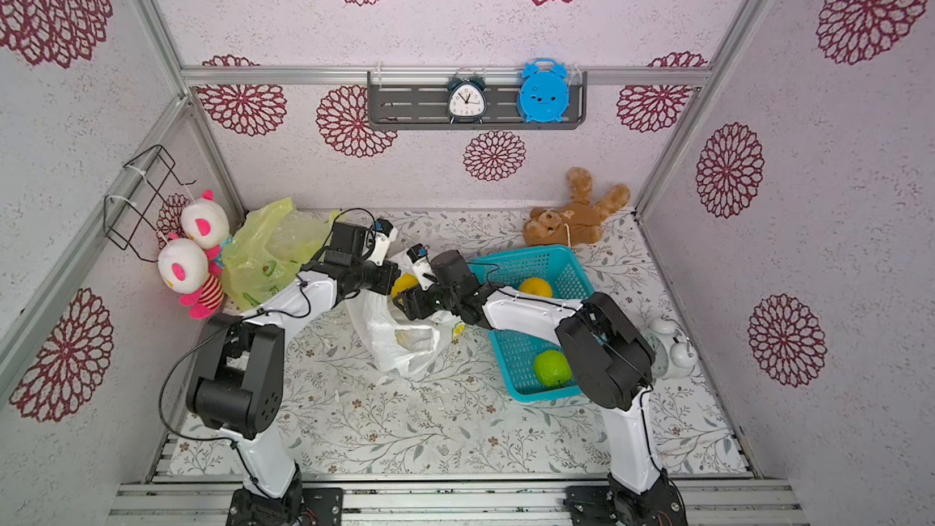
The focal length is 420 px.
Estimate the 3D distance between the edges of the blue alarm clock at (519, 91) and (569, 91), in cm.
10.8
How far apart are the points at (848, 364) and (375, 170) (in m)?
1.04
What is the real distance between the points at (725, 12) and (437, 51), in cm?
59.2
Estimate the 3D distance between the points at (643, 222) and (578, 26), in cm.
65.4
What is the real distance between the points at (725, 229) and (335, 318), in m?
0.92
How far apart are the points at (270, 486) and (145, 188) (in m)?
0.59
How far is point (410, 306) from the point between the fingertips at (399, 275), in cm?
9.5
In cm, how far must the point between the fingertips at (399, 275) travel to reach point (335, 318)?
20.3
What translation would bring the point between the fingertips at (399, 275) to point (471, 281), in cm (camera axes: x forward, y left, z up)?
-15.6, -14.2, -0.3
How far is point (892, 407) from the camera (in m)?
0.62
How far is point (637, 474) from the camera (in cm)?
62.4
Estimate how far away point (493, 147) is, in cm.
113.1
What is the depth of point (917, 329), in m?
0.58
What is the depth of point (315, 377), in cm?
91.9
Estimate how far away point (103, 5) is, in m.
0.74
